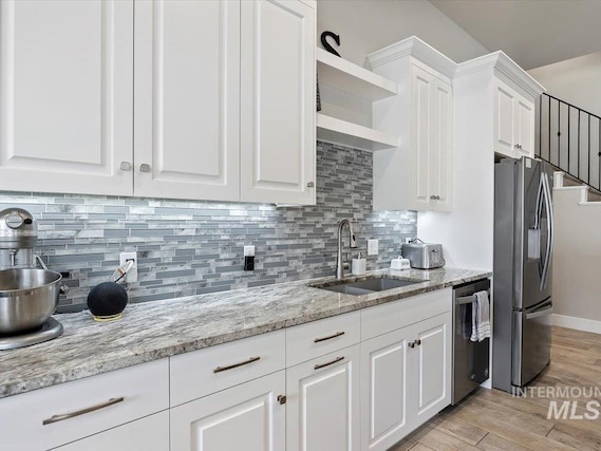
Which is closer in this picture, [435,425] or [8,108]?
[8,108]

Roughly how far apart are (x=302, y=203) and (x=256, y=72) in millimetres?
654

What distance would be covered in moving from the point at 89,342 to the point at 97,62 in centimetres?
90

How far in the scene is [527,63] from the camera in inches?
183

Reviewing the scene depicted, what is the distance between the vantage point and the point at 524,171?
107 inches

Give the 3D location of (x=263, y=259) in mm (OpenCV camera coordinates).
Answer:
(-210, 193, 2143)

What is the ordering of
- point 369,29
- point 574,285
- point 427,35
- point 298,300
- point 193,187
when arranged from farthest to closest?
point 574,285 → point 427,35 → point 369,29 → point 298,300 → point 193,187

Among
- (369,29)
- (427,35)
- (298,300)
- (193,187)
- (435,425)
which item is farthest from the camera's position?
(427,35)

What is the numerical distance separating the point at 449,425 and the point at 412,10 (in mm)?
3234

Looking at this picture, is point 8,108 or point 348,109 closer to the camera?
point 8,108

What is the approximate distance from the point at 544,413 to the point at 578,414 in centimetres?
22

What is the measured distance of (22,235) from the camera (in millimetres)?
1167

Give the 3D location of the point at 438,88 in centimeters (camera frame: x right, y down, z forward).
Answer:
(107, -106, 290)

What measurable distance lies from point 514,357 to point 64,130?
120 inches

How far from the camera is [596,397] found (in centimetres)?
272

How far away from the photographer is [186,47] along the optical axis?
57.4 inches

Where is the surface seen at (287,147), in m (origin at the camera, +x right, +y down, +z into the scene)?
(-0.06, -0.38, 1.83)

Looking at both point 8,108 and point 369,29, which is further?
point 369,29

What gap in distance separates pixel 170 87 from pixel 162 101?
68 millimetres

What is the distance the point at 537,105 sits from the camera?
19.1 feet

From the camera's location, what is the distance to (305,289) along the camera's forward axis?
204 cm

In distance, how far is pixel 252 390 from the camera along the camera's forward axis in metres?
1.33

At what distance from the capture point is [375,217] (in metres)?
2.87
